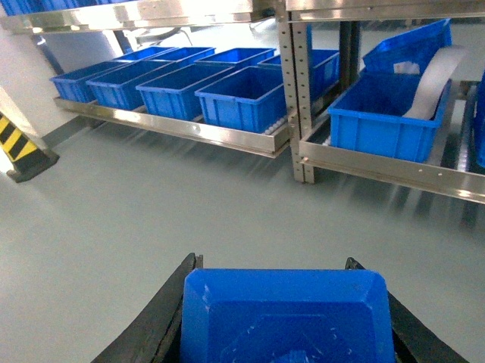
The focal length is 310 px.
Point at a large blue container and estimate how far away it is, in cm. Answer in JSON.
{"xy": [114, 88], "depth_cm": 180.7}
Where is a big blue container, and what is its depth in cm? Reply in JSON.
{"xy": [245, 101], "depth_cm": 129.8}
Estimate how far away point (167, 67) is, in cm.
203.9
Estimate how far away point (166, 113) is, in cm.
167.4
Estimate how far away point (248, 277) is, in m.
0.069
